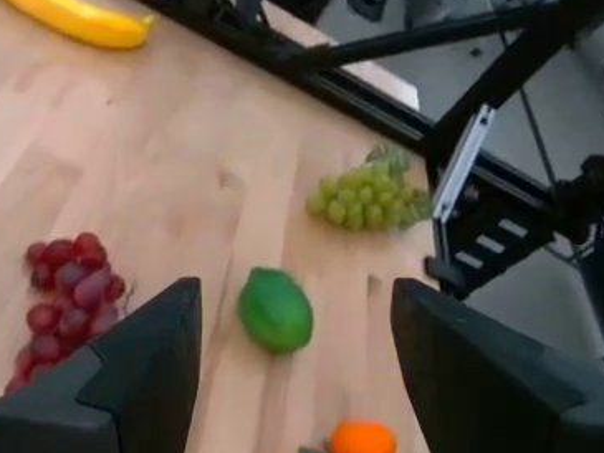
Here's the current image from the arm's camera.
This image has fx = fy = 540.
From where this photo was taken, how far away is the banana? 0.53 m.
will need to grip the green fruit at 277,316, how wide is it 0.06 m.
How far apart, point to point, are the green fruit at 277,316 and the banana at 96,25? 0.34 m.
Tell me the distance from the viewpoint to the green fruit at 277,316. 0.40 m.
